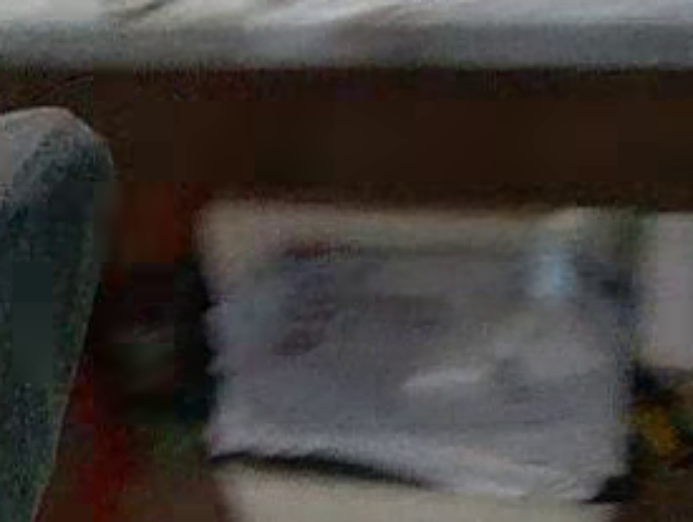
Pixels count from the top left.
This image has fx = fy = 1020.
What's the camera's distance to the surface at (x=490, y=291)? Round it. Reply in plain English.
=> Seen from the camera, the surface at (x=490, y=291) lies at a depth of 88 cm.
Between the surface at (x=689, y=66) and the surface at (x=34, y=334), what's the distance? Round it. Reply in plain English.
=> The distance separating the surface at (x=689, y=66) and the surface at (x=34, y=334) is roughly 27 cm.
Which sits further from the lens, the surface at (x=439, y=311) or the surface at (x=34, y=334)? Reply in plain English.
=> Of the pair the surface at (x=34, y=334) and the surface at (x=439, y=311), the one farther out is the surface at (x=439, y=311).
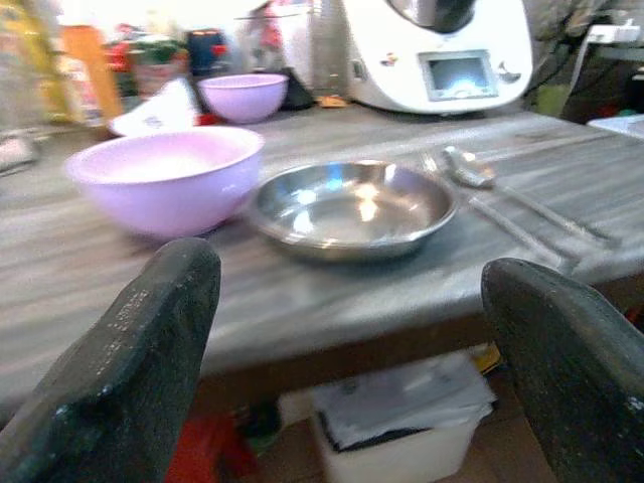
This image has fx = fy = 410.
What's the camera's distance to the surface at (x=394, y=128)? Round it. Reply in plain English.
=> Seen from the camera, the surface at (x=394, y=128) lies at a depth of 62 cm.
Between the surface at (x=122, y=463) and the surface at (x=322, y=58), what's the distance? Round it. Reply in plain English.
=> The distance separating the surface at (x=122, y=463) and the surface at (x=322, y=58) is roughly 85 cm.
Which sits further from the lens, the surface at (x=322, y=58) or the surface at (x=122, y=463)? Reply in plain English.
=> Of the pair the surface at (x=122, y=463) and the surface at (x=322, y=58), the one farther out is the surface at (x=322, y=58).
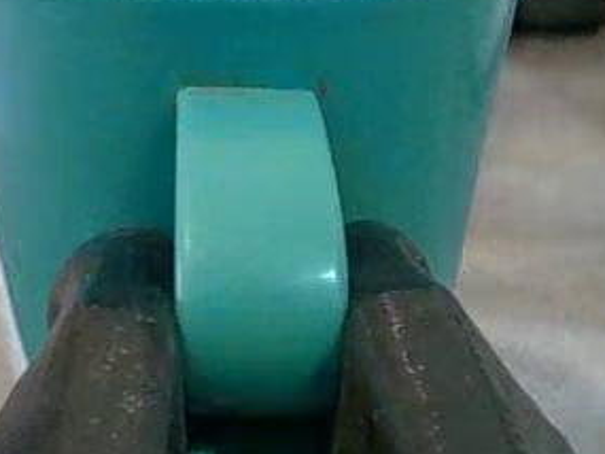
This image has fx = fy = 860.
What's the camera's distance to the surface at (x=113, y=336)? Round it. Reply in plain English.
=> Seen from the camera, the surface at (x=113, y=336) lies at a depth of 7 cm.
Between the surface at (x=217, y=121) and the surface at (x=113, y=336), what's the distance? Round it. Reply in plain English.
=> The distance separating the surface at (x=217, y=121) and the surface at (x=113, y=336) is roughly 3 cm.
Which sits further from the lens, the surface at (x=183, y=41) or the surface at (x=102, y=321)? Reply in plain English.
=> Of the pair the surface at (x=102, y=321) and the surface at (x=183, y=41), the one farther out is the surface at (x=183, y=41).
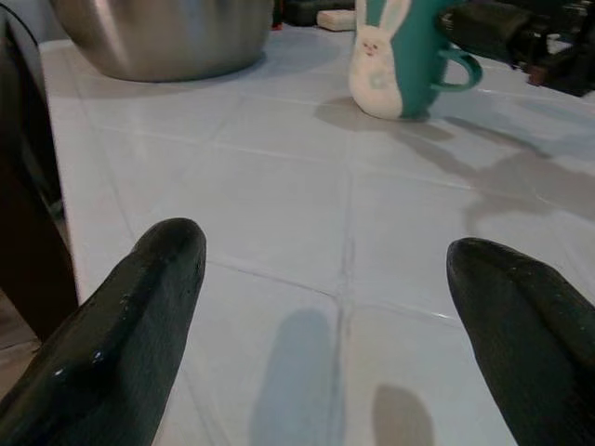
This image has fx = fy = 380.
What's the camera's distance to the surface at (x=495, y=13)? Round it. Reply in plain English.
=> Seen from the camera, the surface at (x=495, y=13) lies at a depth of 22 cm.
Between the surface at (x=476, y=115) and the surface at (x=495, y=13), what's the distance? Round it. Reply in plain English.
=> The distance separating the surface at (x=476, y=115) and the surface at (x=495, y=13) is roughly 12 cm.
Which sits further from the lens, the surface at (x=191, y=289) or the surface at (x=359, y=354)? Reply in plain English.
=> Of the pair the surface at (x=359, y=354) and the surface at (x=191, y=289), the one farther out is the surface at (x=359, y=354).
